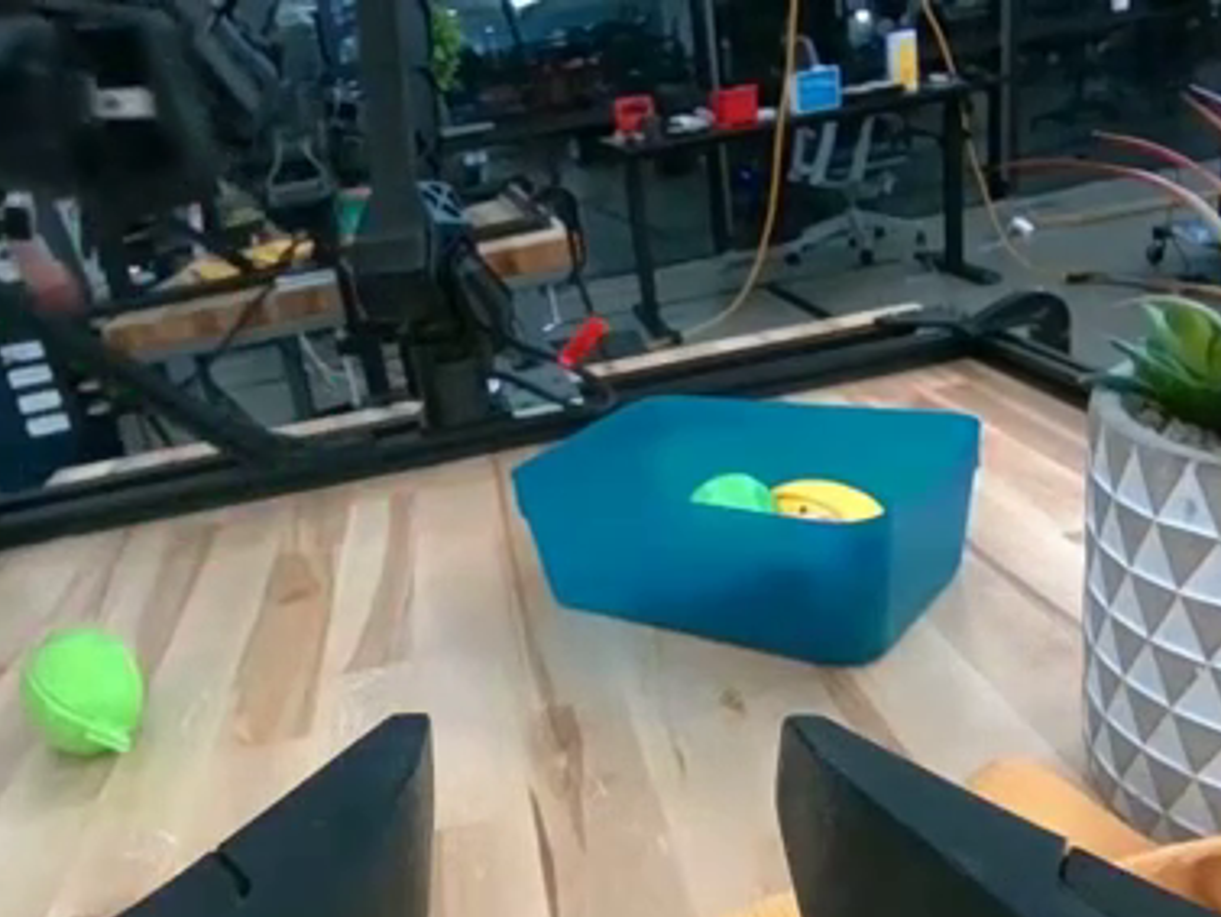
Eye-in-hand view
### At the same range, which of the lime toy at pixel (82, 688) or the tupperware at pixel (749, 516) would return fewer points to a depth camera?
the lime toy

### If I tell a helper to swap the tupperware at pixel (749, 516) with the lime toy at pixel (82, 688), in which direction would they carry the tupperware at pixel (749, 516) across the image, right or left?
left

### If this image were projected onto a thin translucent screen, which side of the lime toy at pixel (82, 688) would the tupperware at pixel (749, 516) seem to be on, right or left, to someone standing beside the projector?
right

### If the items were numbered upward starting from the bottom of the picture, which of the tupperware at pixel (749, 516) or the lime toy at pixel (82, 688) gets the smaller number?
the lime toy

